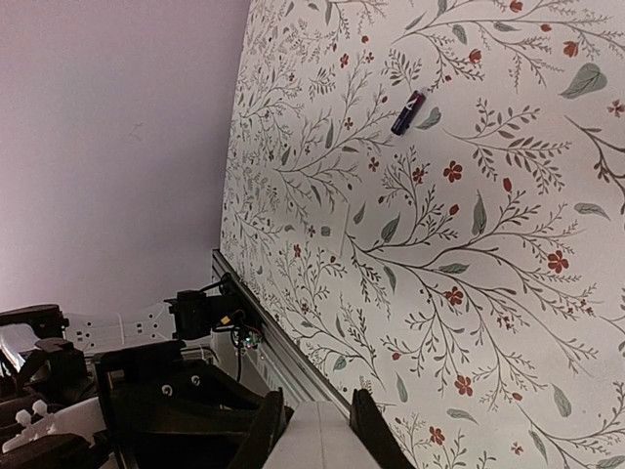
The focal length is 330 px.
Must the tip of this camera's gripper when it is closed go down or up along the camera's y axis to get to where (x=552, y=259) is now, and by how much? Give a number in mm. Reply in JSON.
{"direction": "up", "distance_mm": 36}

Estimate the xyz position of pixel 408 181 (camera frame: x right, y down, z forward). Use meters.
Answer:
(0.082, -0.045, 0.278)

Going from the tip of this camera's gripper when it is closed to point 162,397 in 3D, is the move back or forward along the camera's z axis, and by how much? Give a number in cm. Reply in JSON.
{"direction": "forward", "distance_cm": 3.7}

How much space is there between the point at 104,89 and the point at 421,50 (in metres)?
0.63

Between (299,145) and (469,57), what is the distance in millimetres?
262

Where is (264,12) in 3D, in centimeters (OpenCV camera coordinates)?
(-9.6, -42.5, 54.1)

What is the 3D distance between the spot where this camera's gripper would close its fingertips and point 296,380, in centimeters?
40.4

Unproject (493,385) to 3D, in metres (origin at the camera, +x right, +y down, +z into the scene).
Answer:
(0.133, 0.113, 0.205)

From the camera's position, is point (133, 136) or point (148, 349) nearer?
point (148, 349)

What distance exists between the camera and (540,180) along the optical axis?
0.18 m

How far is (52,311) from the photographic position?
38.6 cm

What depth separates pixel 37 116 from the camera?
496 millimetres

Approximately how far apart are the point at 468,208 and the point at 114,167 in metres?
0.68

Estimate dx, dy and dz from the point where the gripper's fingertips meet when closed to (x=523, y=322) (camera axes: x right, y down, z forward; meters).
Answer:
(0.140, 0.008, 0.095)

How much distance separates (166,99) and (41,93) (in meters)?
0.29

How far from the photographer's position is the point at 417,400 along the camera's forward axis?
0.27m

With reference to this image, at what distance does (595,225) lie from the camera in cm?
14.8

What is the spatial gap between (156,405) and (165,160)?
654 mm

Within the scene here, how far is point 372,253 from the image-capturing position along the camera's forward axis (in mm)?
321

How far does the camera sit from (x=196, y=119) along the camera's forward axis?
0.69m

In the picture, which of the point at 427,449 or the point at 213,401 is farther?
the point at 427,449

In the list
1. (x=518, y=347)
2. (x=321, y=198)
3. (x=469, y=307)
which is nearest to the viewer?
(x=518, y=347)

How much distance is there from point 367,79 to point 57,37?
25.82 inches

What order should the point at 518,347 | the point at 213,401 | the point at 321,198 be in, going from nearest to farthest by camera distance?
the point at 213,401 → the point at 518,347 → the point at 321,198

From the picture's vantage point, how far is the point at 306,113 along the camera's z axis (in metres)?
0.42

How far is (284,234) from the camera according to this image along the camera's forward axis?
0.48 metres
